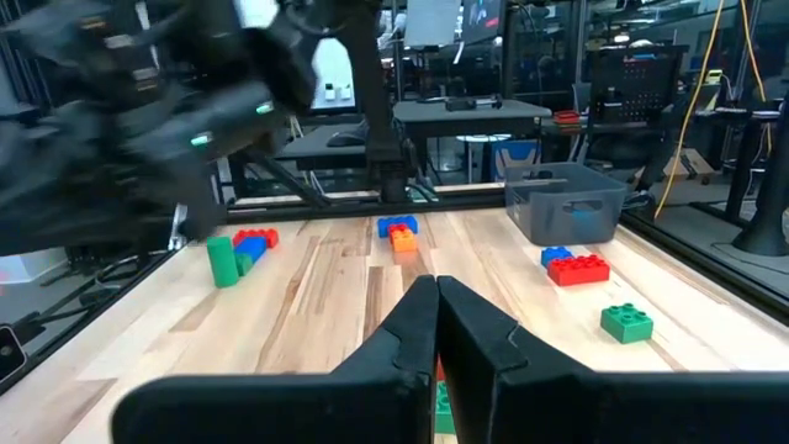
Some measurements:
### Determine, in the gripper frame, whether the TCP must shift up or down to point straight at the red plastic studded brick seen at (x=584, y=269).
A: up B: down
B: down

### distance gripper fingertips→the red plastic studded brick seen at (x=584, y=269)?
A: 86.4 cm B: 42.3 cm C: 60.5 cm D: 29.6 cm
B: 42.3 cm

